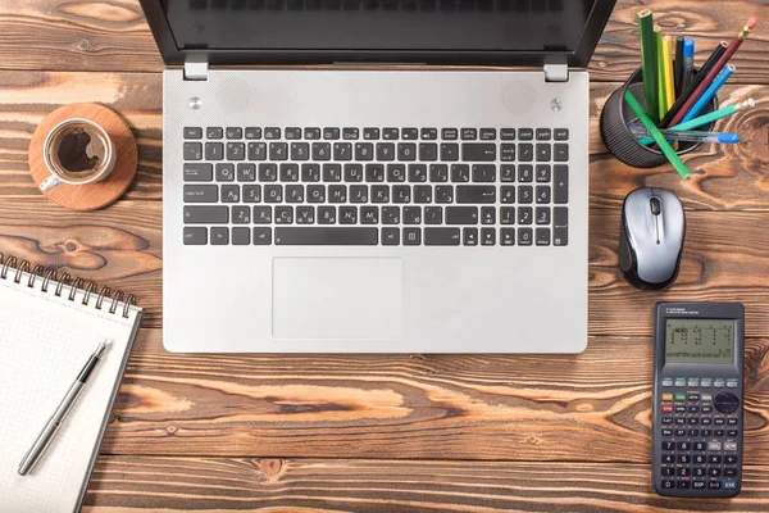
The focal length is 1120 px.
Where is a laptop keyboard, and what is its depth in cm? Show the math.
Pixel: (376, 185)
Endpoints: (187, 185), (568, 189)
Size in the image = √((568 - 187)² + (189 - 185)²) = 381 px
Physical size ≈ 33.4 cm
Depth = focal length × physical size / size in the image = 1120 × 33.4 / 381 = 98.2 cm
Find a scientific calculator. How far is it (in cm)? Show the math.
Pixel: (699, 398)
Endpoints: (696, 495), (699, 303)
Size in the image = √((699 - 696)² + (495 - 303)²) = 192 px
Physical size ≈ 17.3 cm
Depth = focal length × physical size / size in the image = 1120 × 17.3 / 192 = 100.9 cm
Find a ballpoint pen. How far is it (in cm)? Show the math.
Pixel: (60, 412)
Endpoints: (22, 475), (105, 340)
Size in the image = √((105 - 22)² + (475 - 340)²) = 158 px
Physical size ≈ 14.1 cm
Depth = focal length × physical size / size in the image = 1120 × 14.1 / 158 = 99.9 cm
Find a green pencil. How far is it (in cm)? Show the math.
Pixel: (649, 63)
Endpoints: (645, 9), (655, 121)
Size in the image = √((655 - 645)² + (121 - 9)²) = 112 px
Physical size ≈ 9.3 cm
Depth = focal length × physical size / size in the image = 1120 × 9.3 / 112 = 93.0 cm
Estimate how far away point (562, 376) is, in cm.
103.0
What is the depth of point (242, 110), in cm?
98.6
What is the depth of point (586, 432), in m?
1.032
